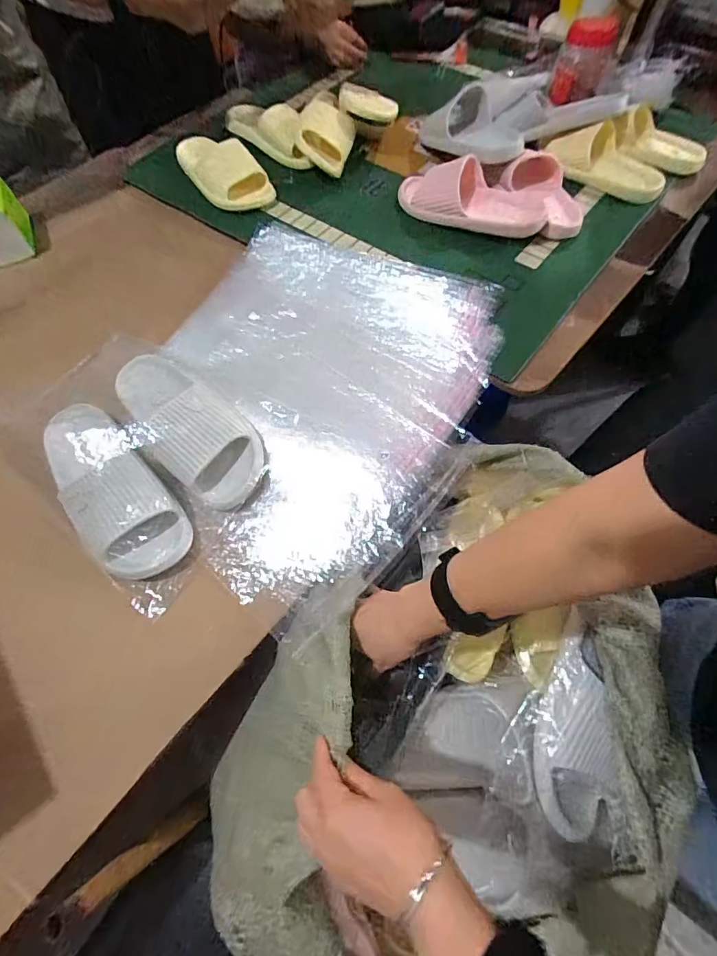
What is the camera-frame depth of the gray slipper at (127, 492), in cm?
51.0
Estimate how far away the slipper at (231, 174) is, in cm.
81.1
